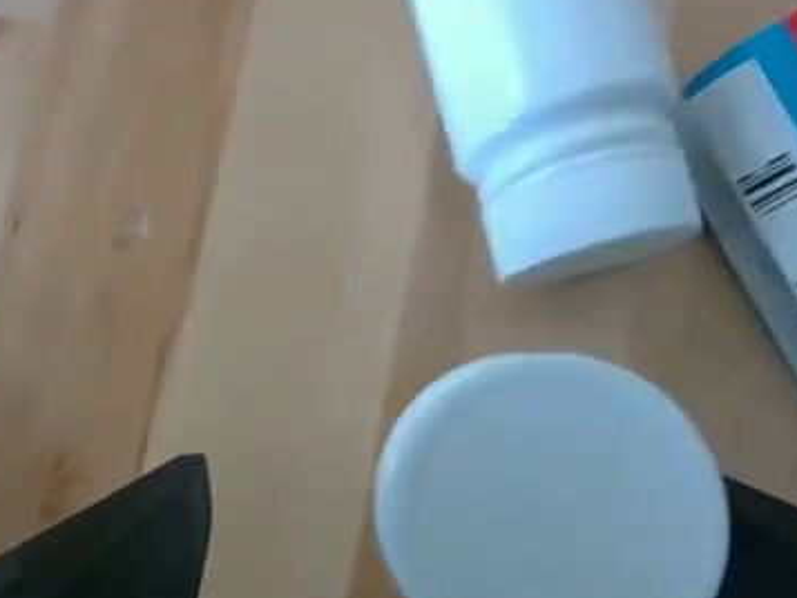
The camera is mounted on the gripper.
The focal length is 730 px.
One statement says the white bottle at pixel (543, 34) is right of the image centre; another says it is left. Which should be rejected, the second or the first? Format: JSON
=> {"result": "the second"}
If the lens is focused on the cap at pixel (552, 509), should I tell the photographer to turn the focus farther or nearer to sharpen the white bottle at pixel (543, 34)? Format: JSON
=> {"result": "farther"}
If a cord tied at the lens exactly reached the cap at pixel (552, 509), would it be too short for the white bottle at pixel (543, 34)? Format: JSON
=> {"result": "yes"}
